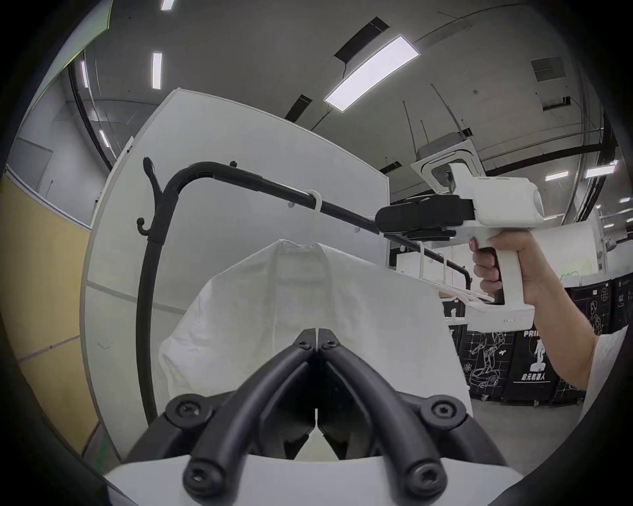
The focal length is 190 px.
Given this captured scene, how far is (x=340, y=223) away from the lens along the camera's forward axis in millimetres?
749

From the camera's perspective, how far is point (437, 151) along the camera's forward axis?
207.0cm

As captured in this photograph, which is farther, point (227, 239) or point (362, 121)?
point (362, 121)

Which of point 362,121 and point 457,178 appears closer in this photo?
point 457,178

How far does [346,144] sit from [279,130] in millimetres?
4670

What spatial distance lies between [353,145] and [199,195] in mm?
5049

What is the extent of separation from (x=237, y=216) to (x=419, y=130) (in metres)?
4.869

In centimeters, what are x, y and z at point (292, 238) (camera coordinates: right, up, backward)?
(-8.4, 5.2, -63.4)

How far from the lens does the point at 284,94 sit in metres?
3.262

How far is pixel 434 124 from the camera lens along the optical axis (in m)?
3.084

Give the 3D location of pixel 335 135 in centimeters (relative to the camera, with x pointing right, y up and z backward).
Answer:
(49.7, 310.7, -427.5)

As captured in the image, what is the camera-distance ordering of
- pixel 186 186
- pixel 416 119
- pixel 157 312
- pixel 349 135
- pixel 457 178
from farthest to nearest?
1. pixel 349 135
2. pixel 416 119
3. pixel 186 186
4. pixel 157 312
5. pixel 457 178

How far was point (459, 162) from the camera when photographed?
203.7 centimetres

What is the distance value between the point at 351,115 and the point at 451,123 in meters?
2.384

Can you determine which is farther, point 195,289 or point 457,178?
point 195,289

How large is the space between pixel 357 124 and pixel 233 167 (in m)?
4.786

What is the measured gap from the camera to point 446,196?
172 millimetres

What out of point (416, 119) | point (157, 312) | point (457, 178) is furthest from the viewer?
point (416, 119)

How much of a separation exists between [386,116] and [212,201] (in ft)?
14.908

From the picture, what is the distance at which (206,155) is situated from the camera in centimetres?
51.0

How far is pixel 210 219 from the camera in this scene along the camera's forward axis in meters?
0.502

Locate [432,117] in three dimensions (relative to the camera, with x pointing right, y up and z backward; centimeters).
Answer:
(259.3, 307.0, -293.6)

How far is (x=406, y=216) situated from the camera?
214 millimetres
